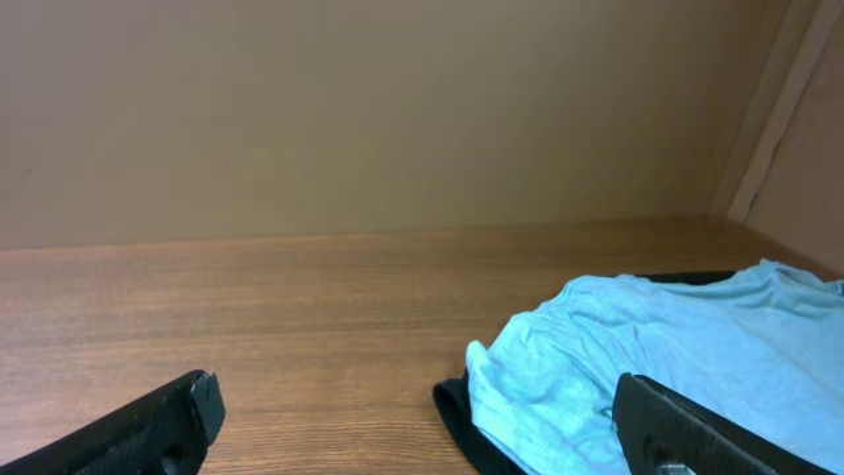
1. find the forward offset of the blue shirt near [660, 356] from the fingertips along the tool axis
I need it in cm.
22.4
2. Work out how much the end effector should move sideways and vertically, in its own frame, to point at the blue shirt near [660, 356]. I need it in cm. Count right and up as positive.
+21.0, -17.9
